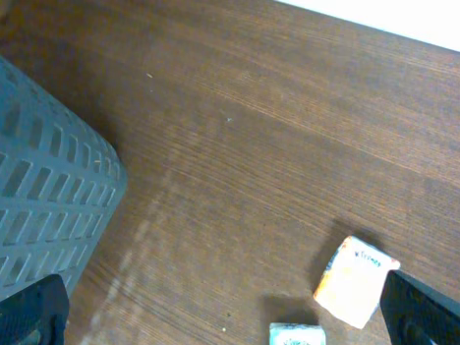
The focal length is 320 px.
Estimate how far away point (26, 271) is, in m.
0.24
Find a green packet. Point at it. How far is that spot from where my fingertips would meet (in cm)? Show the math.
Where the fingertips would meet: pixel (223, 290), depth: about 9.5 cm
Green packet: pixel (295, 338), depth: about 31.3 cm
Forward = object depth - fingertip depth = 31.3 - 9.5 = 21.8 cm
Right of the fingertips: about 6.9 cm
Down from the fingertips: about 12.5 cm
Distance = sqrt(forward^2 + right^2 + down^2) = sqrt(21.8^2 + 6.9^2 + 12.5^2) = 26.1 cm
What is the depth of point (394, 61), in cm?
37.6
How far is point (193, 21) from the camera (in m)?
0.43
